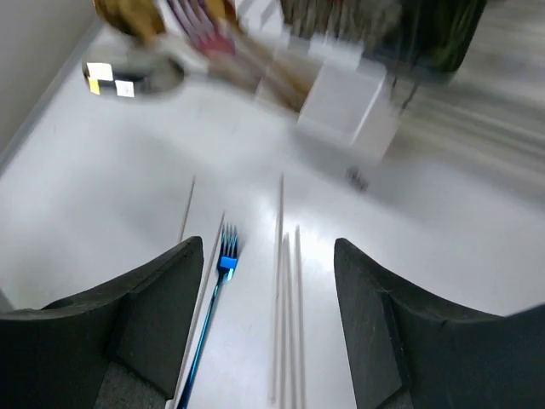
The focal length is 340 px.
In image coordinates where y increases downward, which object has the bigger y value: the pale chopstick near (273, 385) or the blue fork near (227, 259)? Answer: the pale chopstick
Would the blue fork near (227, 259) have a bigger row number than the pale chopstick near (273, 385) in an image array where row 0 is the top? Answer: no
